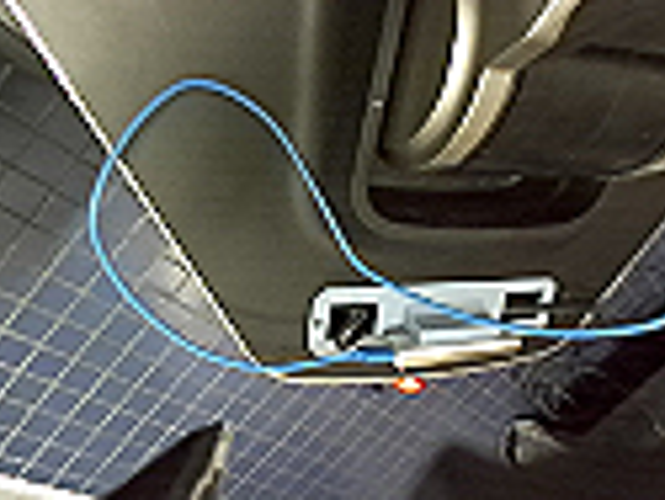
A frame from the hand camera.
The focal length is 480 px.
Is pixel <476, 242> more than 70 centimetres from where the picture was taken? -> no
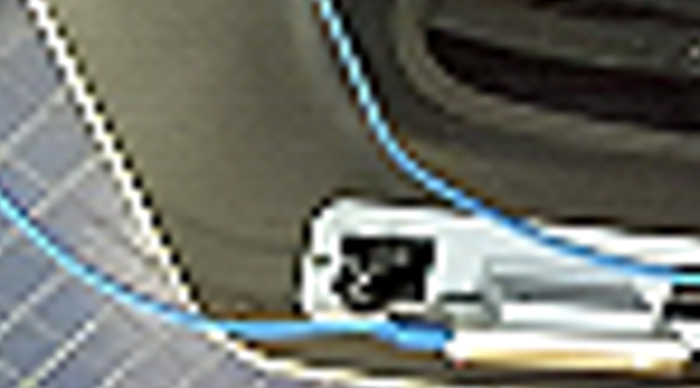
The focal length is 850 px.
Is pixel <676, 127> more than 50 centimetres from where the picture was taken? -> no
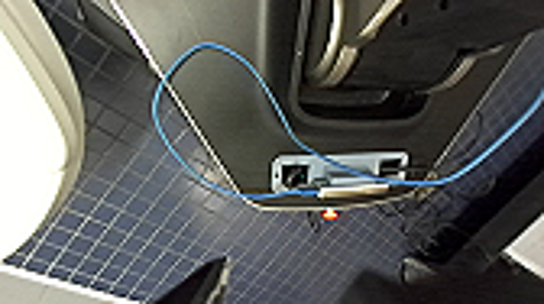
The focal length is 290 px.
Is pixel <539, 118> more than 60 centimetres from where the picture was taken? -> yes
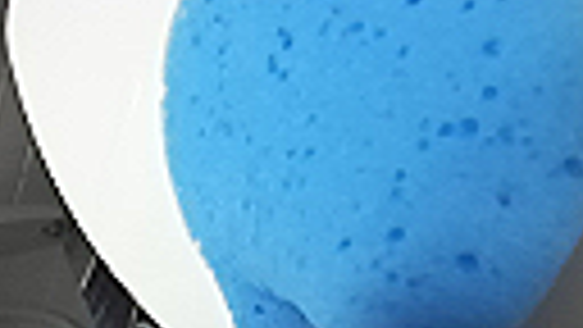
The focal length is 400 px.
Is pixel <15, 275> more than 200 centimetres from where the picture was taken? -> no
